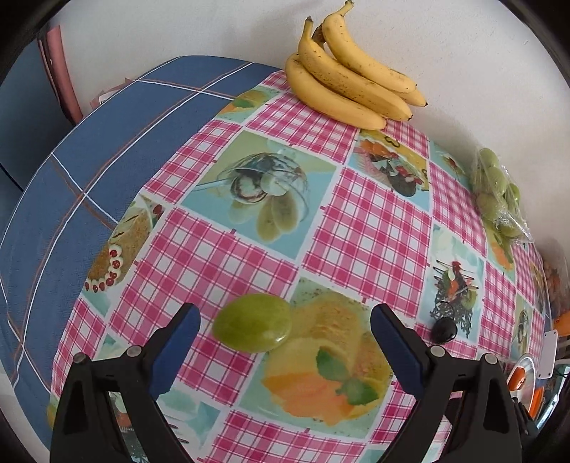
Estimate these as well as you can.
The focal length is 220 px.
the loose green plum physical width ... 4.7cm
the loose green plum distance to camera ... 12.3cm
